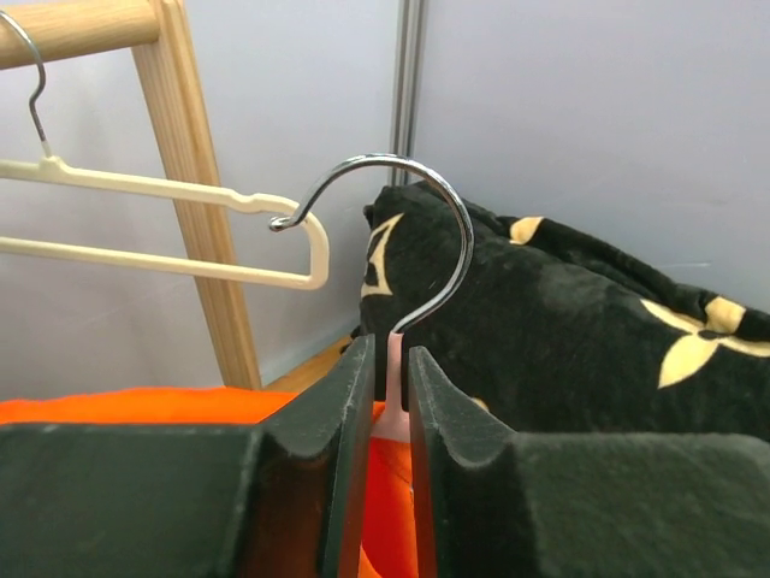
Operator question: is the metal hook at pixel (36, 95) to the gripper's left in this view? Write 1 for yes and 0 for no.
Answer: 1
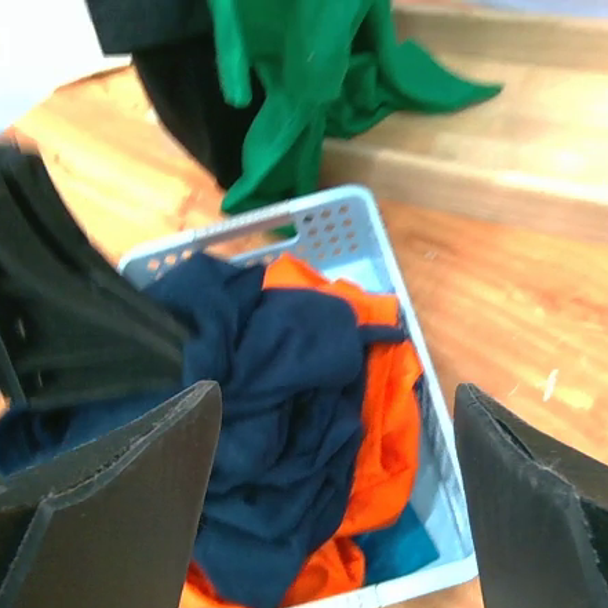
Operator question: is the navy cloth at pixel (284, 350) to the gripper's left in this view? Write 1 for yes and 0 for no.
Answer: 1
